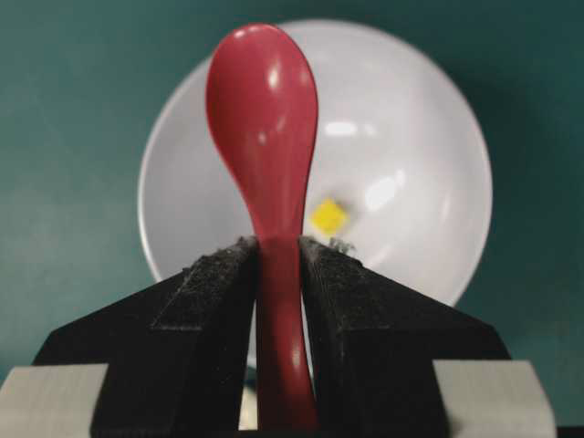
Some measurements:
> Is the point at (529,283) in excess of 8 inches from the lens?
yes
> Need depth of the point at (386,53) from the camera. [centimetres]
25.7 centimetres or so.
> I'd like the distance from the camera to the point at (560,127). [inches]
Depth: 11.4 inches.
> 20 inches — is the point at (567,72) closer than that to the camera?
yes
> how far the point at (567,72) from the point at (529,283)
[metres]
It comes to 0.105 metres.
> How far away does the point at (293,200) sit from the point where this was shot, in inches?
It's roughly 6.6 inches from the lens.
